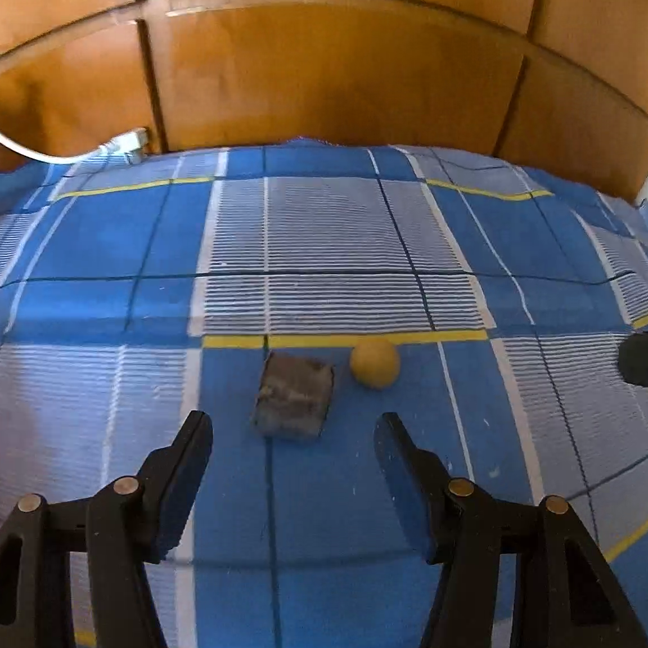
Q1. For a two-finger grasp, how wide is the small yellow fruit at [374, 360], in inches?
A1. 1.0 in

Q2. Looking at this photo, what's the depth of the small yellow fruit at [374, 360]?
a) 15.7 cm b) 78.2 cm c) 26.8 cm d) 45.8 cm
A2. a) 15.7 cm

